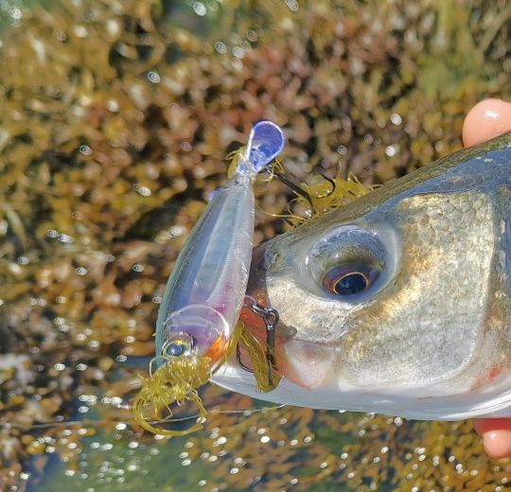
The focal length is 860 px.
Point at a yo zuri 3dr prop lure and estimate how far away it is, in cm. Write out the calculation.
Location: (207, 291)
Edge pixels: (156, 430), (267, 121)
Size in the image = √((267 - 156)² + (430 - 121)²) = 328 px
Physical size ≈ 10.0 cm
Depth = focal length × physical size / size in the image = 860 × 10.0 / 328 = 26.2 cm
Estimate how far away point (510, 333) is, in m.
0.271
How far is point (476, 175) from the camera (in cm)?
28.8
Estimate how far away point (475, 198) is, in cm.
28.1
